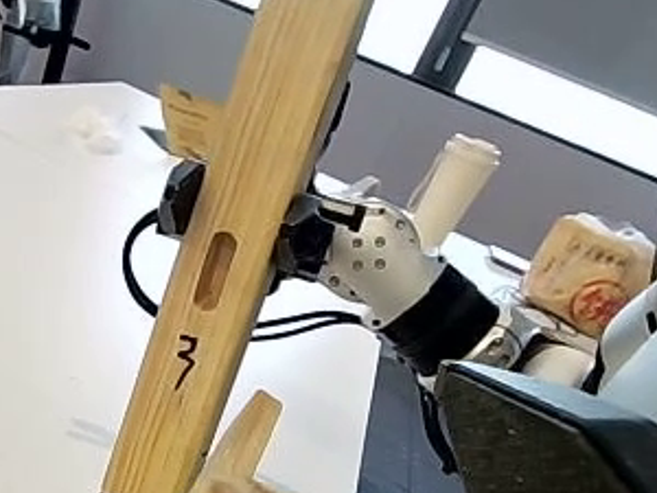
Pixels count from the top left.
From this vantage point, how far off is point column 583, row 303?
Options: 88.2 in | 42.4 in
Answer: 42.4 in
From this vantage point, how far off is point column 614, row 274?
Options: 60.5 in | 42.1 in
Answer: 42.1 in
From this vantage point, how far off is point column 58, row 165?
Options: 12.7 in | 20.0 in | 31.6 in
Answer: 31.6 in
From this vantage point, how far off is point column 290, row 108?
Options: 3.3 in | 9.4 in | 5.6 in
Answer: 9.4 in
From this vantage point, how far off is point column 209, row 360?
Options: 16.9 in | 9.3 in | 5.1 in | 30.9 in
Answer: 9.3 in
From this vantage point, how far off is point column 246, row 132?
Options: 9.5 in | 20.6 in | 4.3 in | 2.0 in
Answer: 9.5 in
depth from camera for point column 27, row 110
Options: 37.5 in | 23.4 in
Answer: 37.5 in
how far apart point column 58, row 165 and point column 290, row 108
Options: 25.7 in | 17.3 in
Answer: 25.7 in
